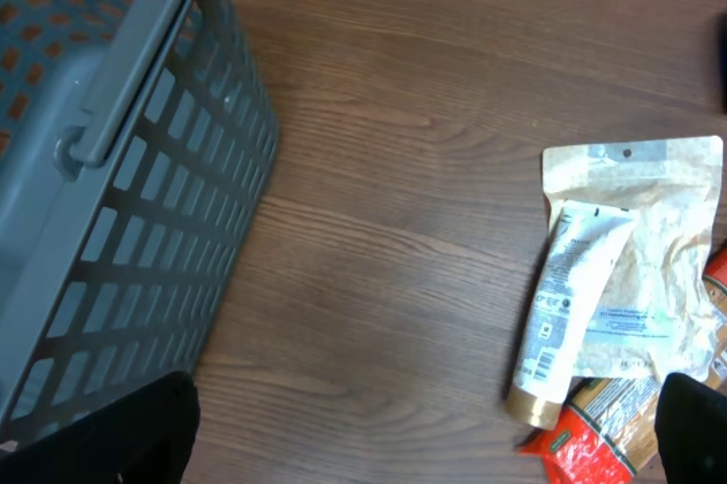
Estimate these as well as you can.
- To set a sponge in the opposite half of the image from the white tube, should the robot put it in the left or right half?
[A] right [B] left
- B
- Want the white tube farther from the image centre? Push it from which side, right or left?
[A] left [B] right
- A
